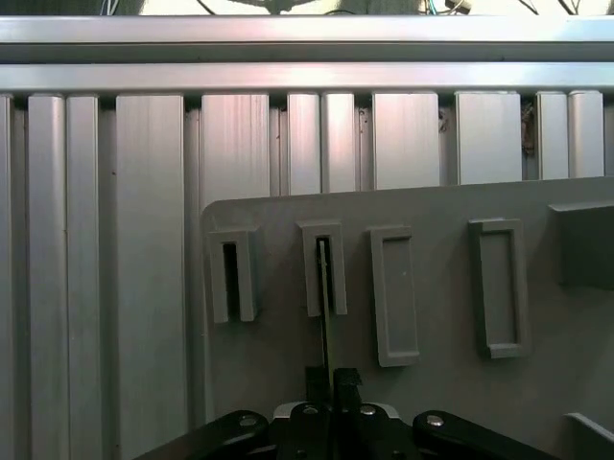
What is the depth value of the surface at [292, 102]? From the viewpoint of this photo, the surface at [292, 102] is 7.0 in away.
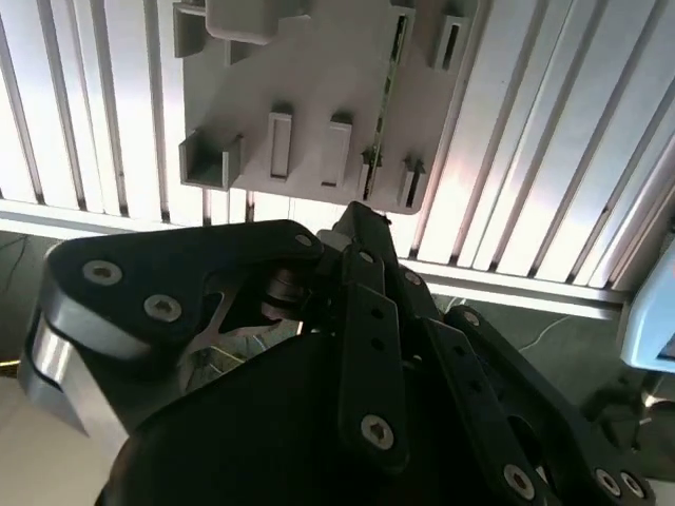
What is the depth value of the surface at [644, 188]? From the viewpoint of this photo, the surface at [644, 188] is 14.0 in away.
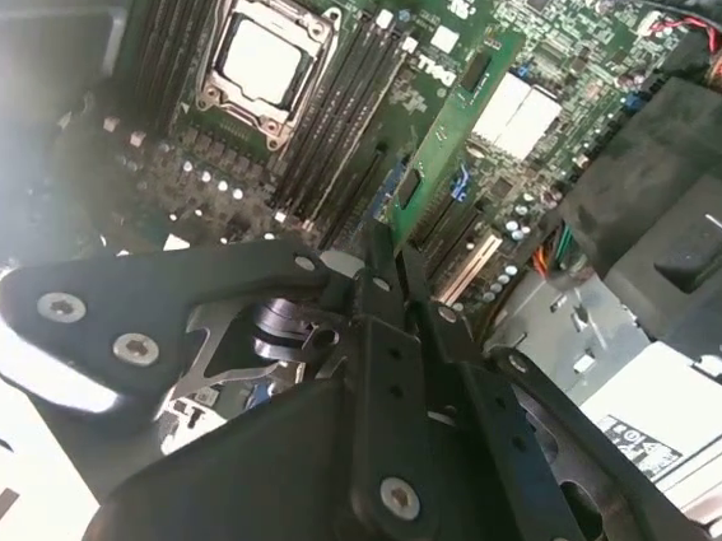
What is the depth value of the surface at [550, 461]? From the viewpoint of this photo, the surface at [550, 461] is 4.2 in away.
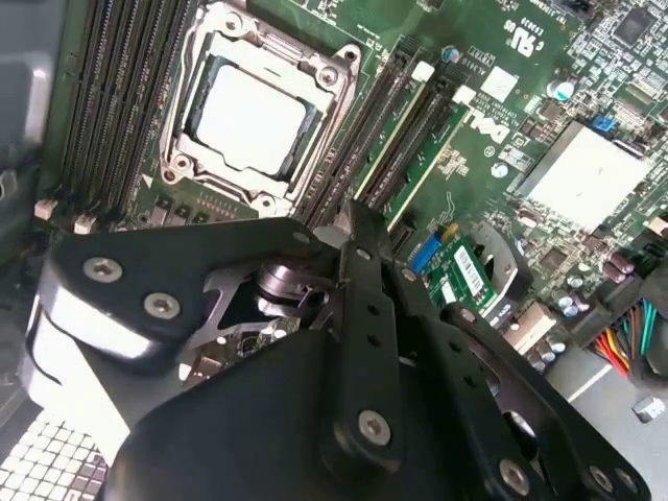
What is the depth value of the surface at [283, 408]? From the viewpoint of this photo, the surface at [283, 408] is 2.7 in away.
